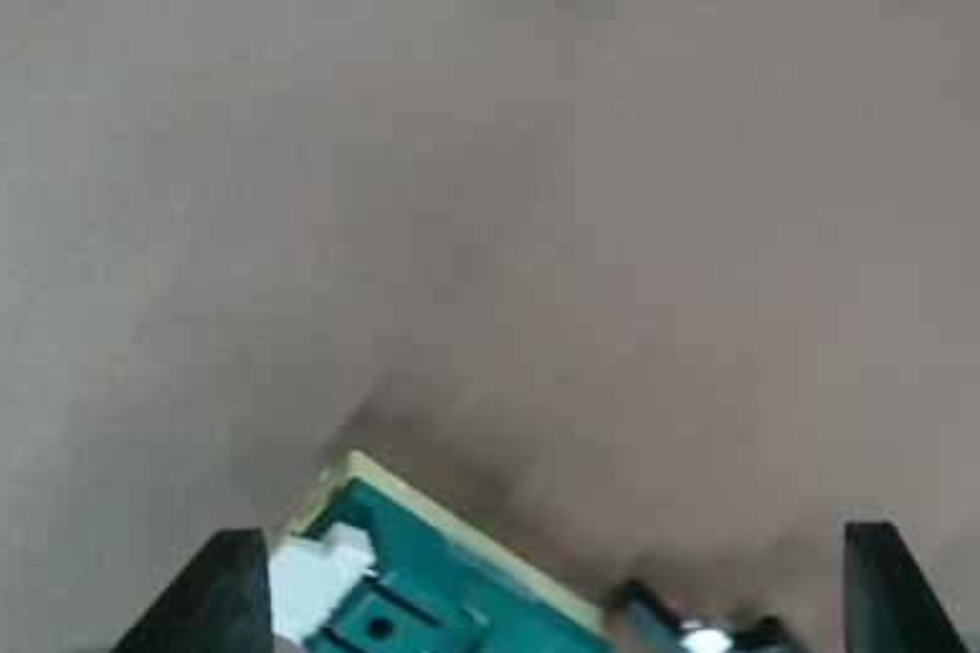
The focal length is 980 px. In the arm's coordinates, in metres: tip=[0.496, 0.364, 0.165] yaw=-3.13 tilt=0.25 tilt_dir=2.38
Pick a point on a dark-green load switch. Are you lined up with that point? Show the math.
Dark-green load switch: at (393, 588)
Where the gripper would land: (488, 226)
Gap right in the picture ~ -0.038 m
Gap up in the picture ~ -0.099 m
Picture right, in the arm's axes = (cos(yaw), sin(yaw)) = (cos(-3.13), sin(-3.13)) = (-1.000, -0.012)
Picture up, in the arm's axes = (-sin(yaw), cos(yaw)) = (0.012, -1.000)
Move = gap right * picture right + gap up * picture up = -0.038 * (-1.000, -0.012) + (-0.099) * (0.012, -1.000) = (0.037, 0.099) m
New position = tip + move = (0.496, 0.364) + (0.037, 0.099) = (0.533, 0.463) m
Distance to move = sqrt(0.037**2 + 0.099**2) = 0.106 m
Lined up (within 0.02 m)? 0.106 >= 0.02, so no
